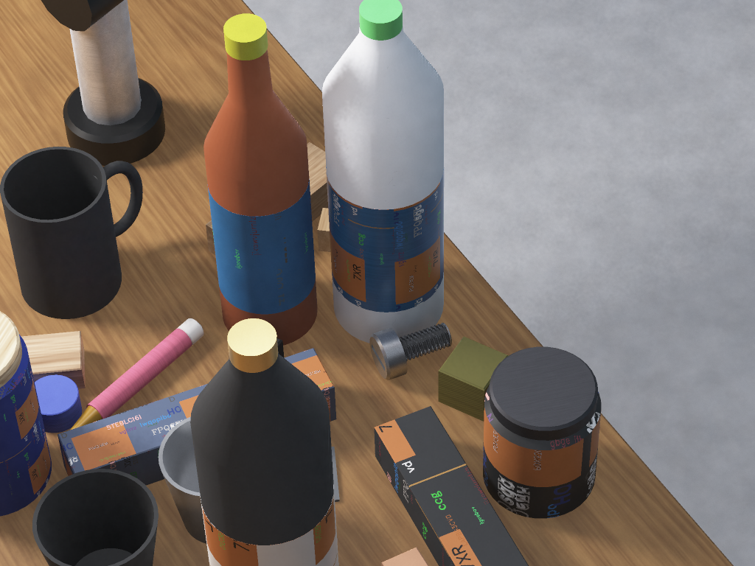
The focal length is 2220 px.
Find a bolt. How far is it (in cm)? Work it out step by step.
Location: (405, 348)
Edges: (373, 359), (450, 333)
Apparent size = √((450 − 373)² + (359 − 333)²) = 81 px
Physical size ≈ 6.3 cm
Distance = focal length × physical size ÷ apparent size = 2220 × 6.3 ÷ 81 = 172.7 cm
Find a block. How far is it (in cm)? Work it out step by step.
Location: (468, 376)
Edges: (455, 408), (482, 344)
Apparent size = √((482 − 455)² + (408 − 344)²) = 69 px
Physical size ≈ 5.3 cm
Distance = focal length × physical size ÷ apparent size = 2220 × 5.3 ÷ 69 = 170.5 cm
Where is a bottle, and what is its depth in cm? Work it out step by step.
Location: (260, 194)
Edges: (208, 185), (308, 174)
Apparent size = √((308 − 208)² + (185 − 174)²) = 101 px
Physical size ≈ 7.4 cm
Distance = focal length × physical size ÷ apparent size = 2220 × 7.4 ÷ 101 = 162.7 cm
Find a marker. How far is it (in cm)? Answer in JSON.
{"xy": [141, 373], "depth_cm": 171.1}
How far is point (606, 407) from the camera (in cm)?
270.1
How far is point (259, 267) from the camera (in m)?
1.677
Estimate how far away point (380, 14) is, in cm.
153.9
